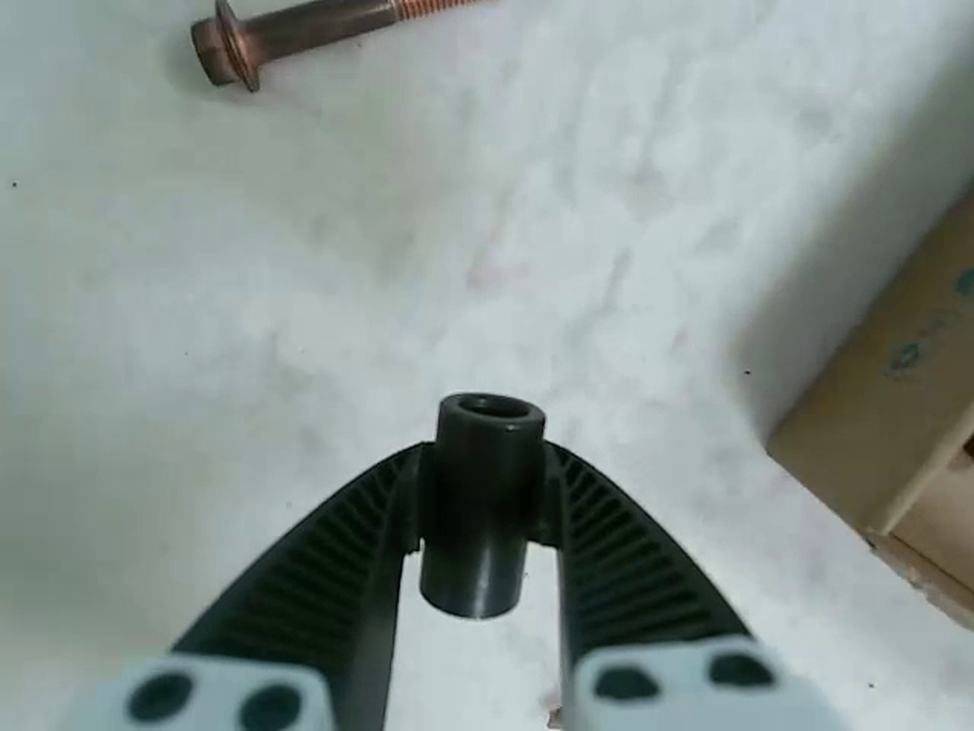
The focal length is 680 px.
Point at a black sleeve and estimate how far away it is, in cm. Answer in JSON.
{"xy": [484, 520], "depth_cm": 12.3}
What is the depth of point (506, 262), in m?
0.179
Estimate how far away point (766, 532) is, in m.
0.197
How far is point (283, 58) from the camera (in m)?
0.167
